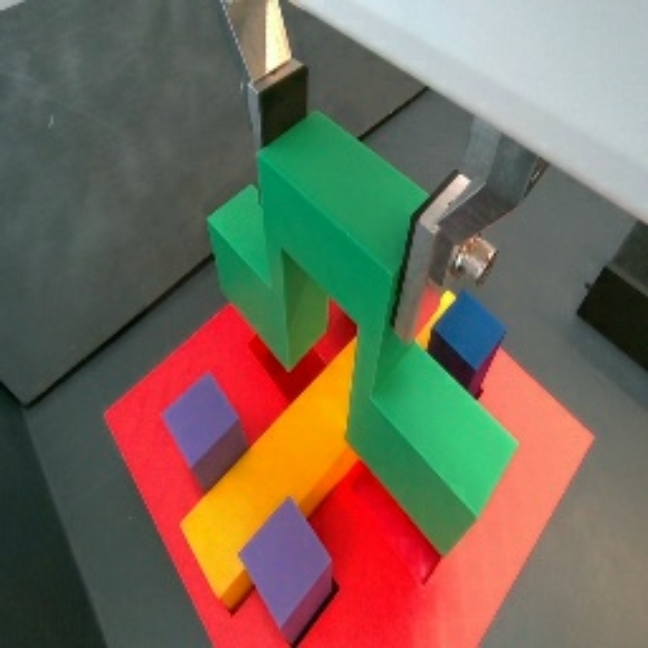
### Using depth, how far is pixel (x=44, y=484) from pixel (x=606, y=570), in centimetres?
40.4 cm

### From the camera, how far is pixel (x=365, y=406), in centimetres?
17.2 cm

### Pixel (x=44, y=484) is it farther from camera than pixel (x=267, y=158)? Yes or no?
yes

### Checking: how far is pixel (x=373, y=449) from my camera right now, in centimetres?
18.7 cm

### Estimate the real-world distance between pixel (x=365, y=406) and pixel (x=54, y=239). In centimetres, please.
30.1 cm

### Say the depth of pixel (x=34, y=239). In centimetres, please.
32.4 cm

